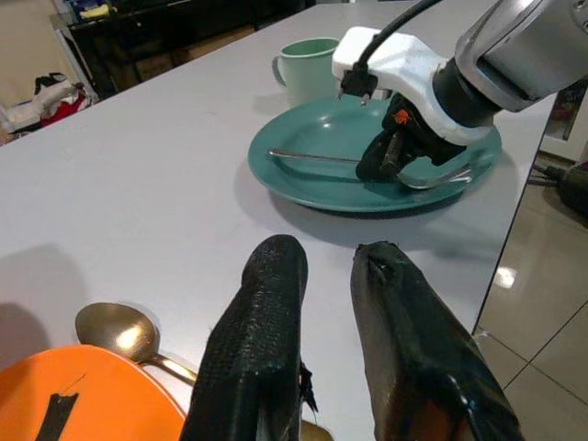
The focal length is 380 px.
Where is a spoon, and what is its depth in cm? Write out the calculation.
Position in the image: (113, 326)
Edges: (131, 360), (147, 318)
Apparent span = √((147 - 131)² + (360 - 318)²) = 45 px
Real span ≈ 3.0 cm
Depth = focal length × real span / apparent span = 380 × 3.0 / 45 = 25.3 cm
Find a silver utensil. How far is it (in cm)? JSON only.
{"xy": [460, 175], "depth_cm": 30.7}
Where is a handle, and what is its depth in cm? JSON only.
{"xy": [158, 360], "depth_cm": 22.8}
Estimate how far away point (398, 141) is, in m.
0.266
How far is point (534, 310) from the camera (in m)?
0.950
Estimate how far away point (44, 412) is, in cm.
20.5
